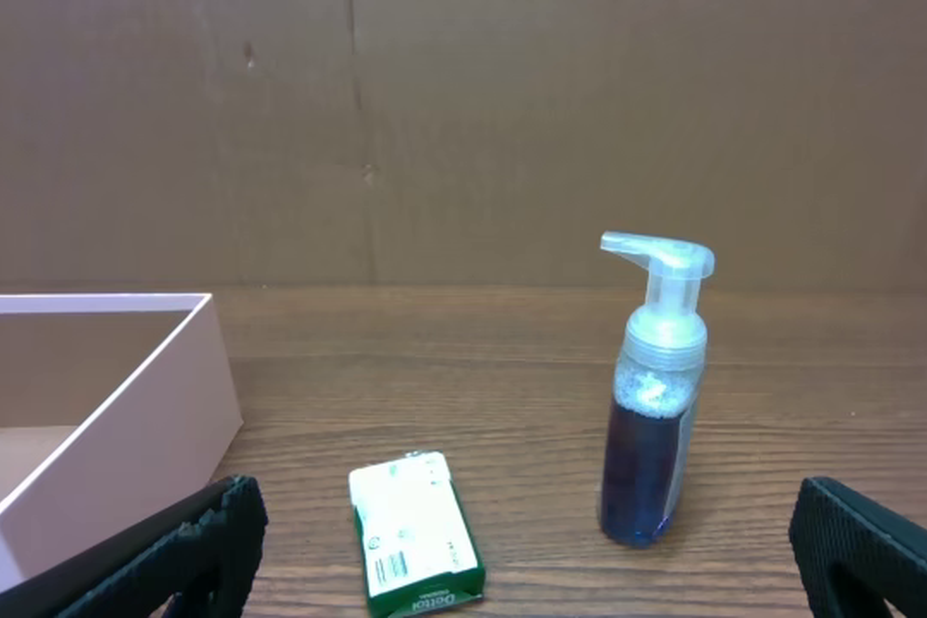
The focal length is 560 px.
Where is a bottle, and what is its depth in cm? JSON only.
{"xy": [660, 361], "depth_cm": 28.1}
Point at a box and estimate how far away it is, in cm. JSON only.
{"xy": [107, 411], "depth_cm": 25.1}
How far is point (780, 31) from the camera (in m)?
0.530
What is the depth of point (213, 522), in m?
0.082
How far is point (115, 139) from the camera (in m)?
0.546
